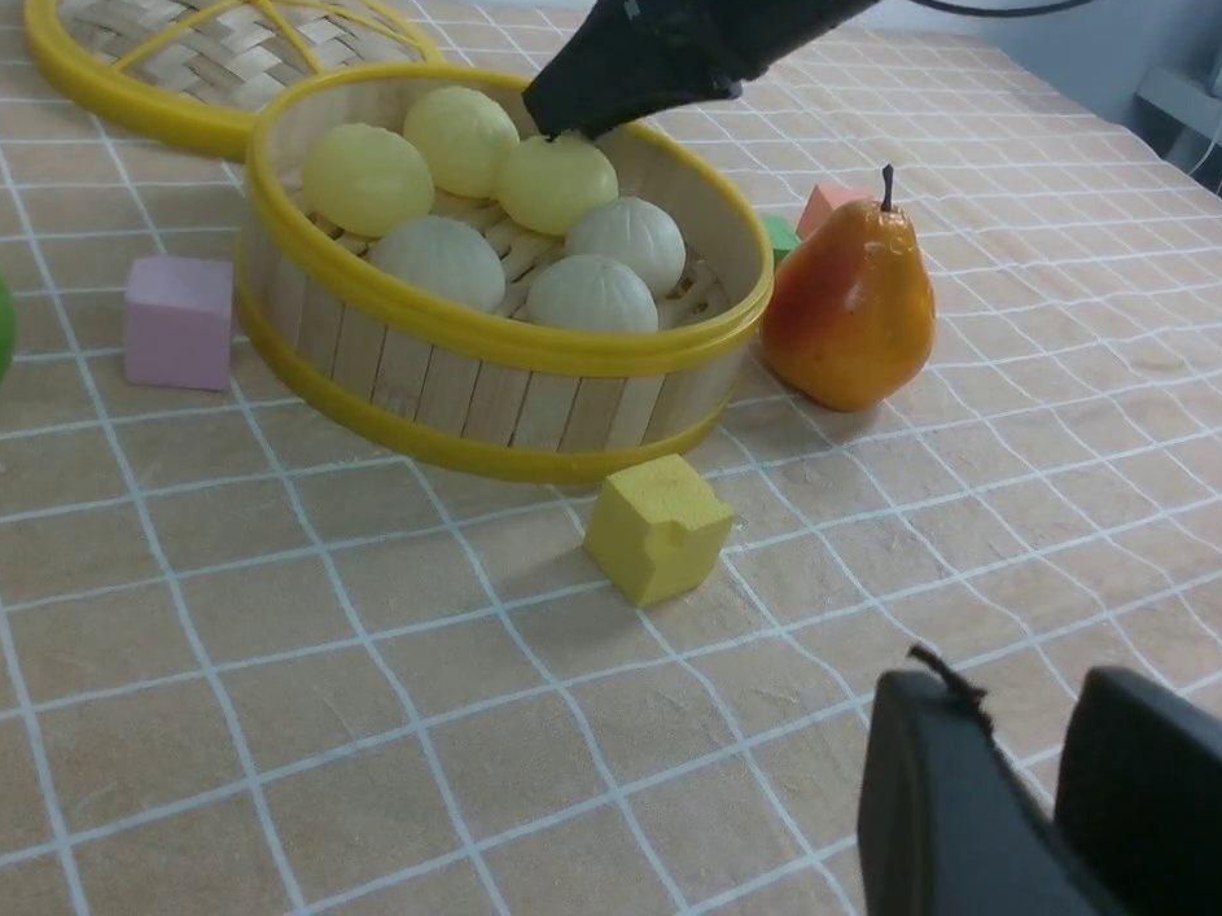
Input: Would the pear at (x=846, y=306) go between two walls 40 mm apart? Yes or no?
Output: No
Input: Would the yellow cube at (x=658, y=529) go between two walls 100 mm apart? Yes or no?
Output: Yes
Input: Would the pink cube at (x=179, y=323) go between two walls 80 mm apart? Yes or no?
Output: Yes
